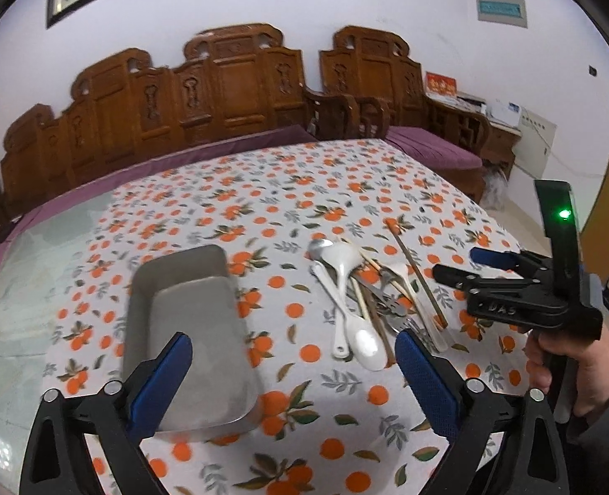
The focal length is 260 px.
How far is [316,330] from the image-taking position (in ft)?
0.872

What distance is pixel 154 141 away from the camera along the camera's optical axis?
1079 millimetres

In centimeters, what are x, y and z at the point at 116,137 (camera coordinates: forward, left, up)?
(99.5, 98.8, 61.1)

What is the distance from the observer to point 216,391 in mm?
208

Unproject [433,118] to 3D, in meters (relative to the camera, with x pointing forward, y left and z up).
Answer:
(1.313, -0.818, 0.822)

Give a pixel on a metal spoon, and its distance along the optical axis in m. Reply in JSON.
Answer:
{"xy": [320, 245], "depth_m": 0.348}

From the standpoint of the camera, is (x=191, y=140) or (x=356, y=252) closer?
(x=356, y=252)

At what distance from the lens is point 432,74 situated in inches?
50.43

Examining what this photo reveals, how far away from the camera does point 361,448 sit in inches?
6.59

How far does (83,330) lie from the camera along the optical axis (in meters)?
0.246

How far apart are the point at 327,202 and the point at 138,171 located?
1009 millimetres

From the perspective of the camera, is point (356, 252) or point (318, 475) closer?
point (318, 475)

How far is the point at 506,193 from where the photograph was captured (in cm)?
137.7

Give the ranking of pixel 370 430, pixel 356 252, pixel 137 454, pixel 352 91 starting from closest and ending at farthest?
pixel 137 454
pixel 370 430
pixel 356 252
pixel 352 91

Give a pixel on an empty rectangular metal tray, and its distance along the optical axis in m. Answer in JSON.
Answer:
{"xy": [210, 349], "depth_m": 0.243}

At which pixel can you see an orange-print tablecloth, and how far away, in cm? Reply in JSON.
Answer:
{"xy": [320, 195], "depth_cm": 48.4}

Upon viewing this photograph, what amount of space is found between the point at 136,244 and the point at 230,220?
0.183 metres

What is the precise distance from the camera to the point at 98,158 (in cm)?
99.7

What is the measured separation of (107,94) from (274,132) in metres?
0.986

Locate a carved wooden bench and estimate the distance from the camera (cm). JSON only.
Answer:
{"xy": [212, 91], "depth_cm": 107.1}

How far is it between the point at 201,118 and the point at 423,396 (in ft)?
4.543

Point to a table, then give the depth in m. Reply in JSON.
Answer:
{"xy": [336, 457], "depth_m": 0.163}
